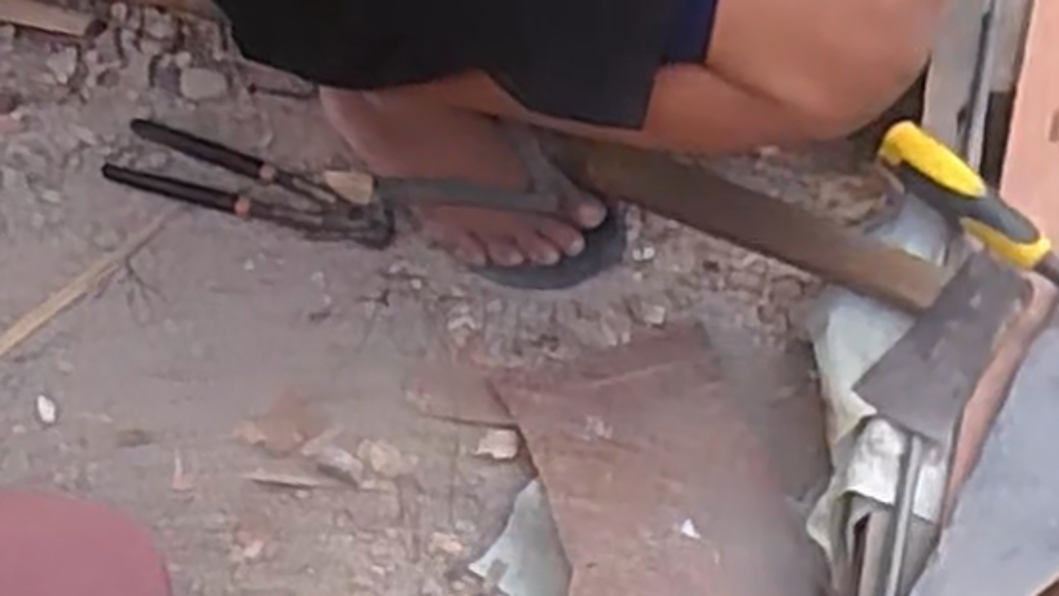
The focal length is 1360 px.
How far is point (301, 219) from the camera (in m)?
0.998
